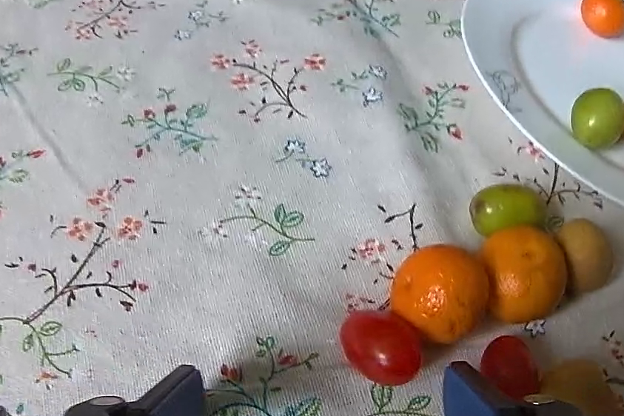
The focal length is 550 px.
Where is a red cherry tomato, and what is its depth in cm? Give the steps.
Position in the image: (381, 346)
Opposite edges: (343, 348), (420, 348)
Apparent size = 420 − 343 = 77 px
Real size ≈ 2.4 cm
Distance from the camera = focal length × real size ÷ apparent size = 550 × 2.4 ÷ 77 = 17.1 cm
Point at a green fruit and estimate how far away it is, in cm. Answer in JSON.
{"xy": [500, 206], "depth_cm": 20.1}
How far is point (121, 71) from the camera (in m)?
0.248
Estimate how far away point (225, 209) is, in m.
0.211
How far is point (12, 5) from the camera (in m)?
0.270
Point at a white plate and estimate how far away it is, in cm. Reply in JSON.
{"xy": [529, 45], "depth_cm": 28.4}
